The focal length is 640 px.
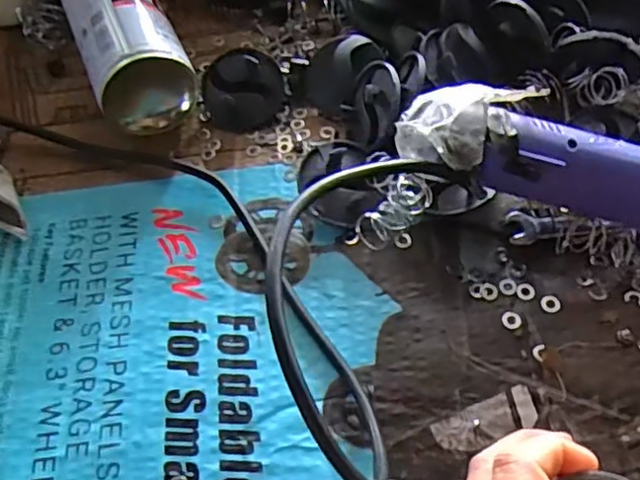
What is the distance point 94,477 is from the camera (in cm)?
32.3

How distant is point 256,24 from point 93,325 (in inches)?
10.50

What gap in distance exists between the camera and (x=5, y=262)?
1.319ft

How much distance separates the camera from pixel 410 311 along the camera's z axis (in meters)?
0.357

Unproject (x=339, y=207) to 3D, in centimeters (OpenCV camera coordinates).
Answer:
(1.2, -1.9, 38.6)

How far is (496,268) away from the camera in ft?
1.205

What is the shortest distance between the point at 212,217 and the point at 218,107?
0.090 metres

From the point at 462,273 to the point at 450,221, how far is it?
0.123 ft

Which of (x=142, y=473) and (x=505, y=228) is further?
(x=505, y=228)

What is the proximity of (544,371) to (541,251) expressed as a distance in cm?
7.3

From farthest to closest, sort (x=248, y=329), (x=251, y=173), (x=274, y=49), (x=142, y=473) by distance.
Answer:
(x=274, y=49), (x=251, y=173), (x=248, y=329), (x=142, y=473)

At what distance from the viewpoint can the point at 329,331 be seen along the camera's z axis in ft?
1.157

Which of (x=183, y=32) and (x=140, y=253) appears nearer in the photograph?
(x=140, y=253)

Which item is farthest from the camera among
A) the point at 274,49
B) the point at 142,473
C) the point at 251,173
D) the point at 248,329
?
the point at 274,49

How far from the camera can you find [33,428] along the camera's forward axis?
0.340m

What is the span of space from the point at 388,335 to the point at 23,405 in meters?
0.201

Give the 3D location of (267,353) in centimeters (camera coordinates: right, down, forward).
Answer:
(-2.9, 6.2, 35.2)

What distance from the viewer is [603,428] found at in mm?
317

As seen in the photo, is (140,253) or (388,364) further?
(140,253)

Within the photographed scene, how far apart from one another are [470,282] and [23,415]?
0.832 feet

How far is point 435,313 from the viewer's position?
35.5cm

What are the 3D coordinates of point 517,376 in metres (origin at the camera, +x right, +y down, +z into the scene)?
(0.103, 0.071, 0.332)

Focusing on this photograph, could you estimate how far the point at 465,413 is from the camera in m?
0.325
